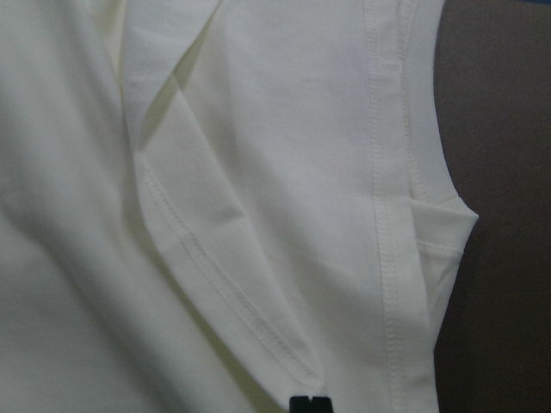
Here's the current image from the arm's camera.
How far does the camera sit from the spot at [280, 92] in centimeters? 24.3
Can you tell how far the spot at [331, 236] is from the camera in centimeters? 22.2
Where in the image can you see the shirt? (Use "N/A" if it's out of view.) [258, 171]
